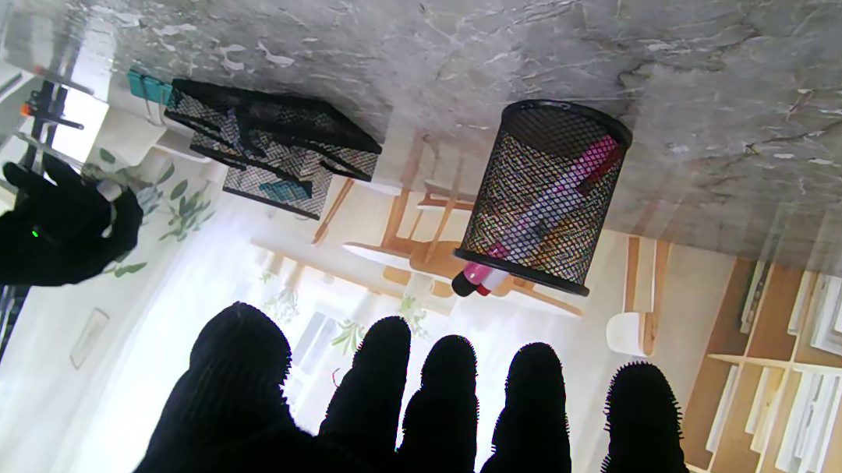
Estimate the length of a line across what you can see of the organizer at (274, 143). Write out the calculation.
Actual span ~ 22.4 cm
Opposite edges: (166, 110), (371, 178)
Apparent span = sqrt((371 - 166)**2 + (178 - 110)**2) = 216 px
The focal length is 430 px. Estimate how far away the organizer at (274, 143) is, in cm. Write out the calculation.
Depth = focal length * actual span / apparent span = 430 * 22.4 / 216 = 44.6 cm
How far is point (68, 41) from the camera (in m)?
0.423
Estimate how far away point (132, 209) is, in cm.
40.2
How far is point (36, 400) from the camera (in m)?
0.968
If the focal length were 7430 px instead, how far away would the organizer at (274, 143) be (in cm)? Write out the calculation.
Depth = focal length * actual span / apparent span = 7430 * 22.4 / 216 = 770.5 cm
